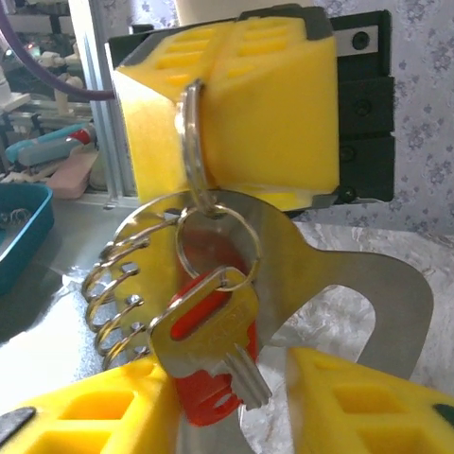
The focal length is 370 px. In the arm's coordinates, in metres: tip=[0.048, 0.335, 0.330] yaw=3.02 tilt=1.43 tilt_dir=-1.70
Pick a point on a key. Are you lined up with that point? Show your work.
Key: at (210, 326)
Where the gripper would land if lowered vertically: (234, 367)
Offset right in the picture ≈ -0.006 m
Offset up in the picture ≈ -0.007 m (as if seen from straight overhead; perspective puts the point's pixel above the landing spot)
Picture right, in the arm's axes = (cos(yaw), sin(yaw)) = (cos(3.02), sin(3.02)) = (-0.993, 0.121)
Picture up, in the arm's axes = (-sin(yaw), cos(yaw)) = (-0.121, -0.993)
Move = offset right × picture right + offset up × picture up = -0.006 × (-0.993, 0.121) + (-0.007) × (-0.121, -0.993) = (0.007, 0.006) m
Target = tip + move = (0.048, 0.335) + (0.007, 0.006) = (0.055, 0.341) m
Distance to move = √(0.007² + 0.006²) = 0.009 m
Lined up (within 0.02 m)? 0.009 < 0.02, so yes
